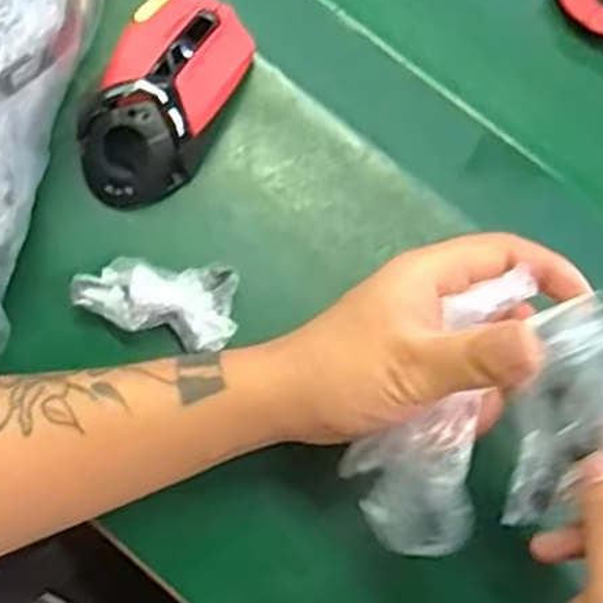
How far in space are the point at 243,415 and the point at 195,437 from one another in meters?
0.026

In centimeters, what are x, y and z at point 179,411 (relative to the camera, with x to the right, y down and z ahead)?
(-5.4, 4.9, 35.1)

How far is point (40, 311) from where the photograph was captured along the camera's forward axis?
420 mm

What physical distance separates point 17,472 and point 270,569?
0.135 m

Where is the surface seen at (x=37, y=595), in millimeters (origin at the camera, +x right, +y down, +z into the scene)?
(-152, 169, 446)

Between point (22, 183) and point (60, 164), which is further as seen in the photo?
point (60, 164)

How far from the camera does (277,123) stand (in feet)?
1.460

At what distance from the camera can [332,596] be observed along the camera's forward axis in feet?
1.279

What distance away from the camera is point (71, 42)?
386mm

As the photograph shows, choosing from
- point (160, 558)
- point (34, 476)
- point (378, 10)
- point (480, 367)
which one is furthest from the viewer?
point (378, 10)

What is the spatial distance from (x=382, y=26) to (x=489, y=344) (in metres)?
0.246

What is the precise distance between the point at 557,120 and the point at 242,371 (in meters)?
0.251

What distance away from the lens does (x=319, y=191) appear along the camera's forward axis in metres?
0.439

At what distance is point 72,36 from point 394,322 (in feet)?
0.687

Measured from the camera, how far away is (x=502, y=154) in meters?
0.447

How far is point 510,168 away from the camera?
446 mm

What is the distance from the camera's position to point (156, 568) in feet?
1.304

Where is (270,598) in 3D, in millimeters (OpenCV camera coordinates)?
(-15, 148, 394)

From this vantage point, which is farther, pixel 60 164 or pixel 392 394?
pixel 60 164

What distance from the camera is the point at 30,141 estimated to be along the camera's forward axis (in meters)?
0.383

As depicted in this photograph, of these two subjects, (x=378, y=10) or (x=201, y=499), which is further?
(x=378, y=10)

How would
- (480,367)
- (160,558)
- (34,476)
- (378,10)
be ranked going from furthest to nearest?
(378,10), (160,558), (34,476), (480,367)

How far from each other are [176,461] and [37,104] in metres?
0.184
